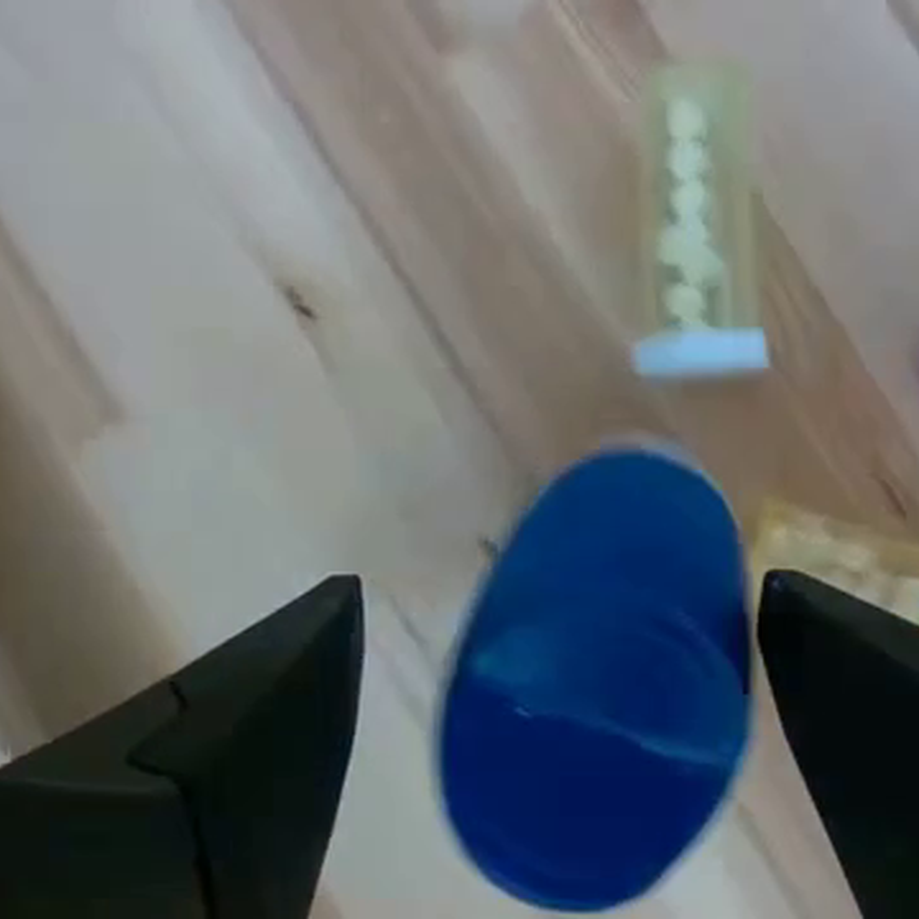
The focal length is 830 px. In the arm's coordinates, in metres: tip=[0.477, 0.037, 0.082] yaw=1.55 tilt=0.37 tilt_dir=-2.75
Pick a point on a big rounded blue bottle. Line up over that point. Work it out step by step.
Big rounded blue bottle: pixel (593, 731)
Spot straight below the gripper: (562, 612)
Offset right in the picture ~ 0.004 m
Offset up in the picture ~ -0.013 m
Picture right, in the arm's axes = (cos(yaw), sin(yaw)) = (cos(1.55), sin(1.55)) = (0.021, 1.000)
Picture up, in the arm's axes = (-sin(yaw), cos(yaw)) = (-1.000, 0.021)
Move = offset right * picture right + offset up * picture up = 0.004 * (0.021, 1.000) + (-0.013) * (-1.000, 0.021) = (0.013, 0.004) m
New position = tip + move = (0.477, 0.037) + (0.013, 0.004) = (0.490, 0.041) m
Length of the move = sqrt(0.013**2 + 0.004**2) = 0.014 m
Lined up already (within 0.02 m)? 0.014 < 0.02, so yes
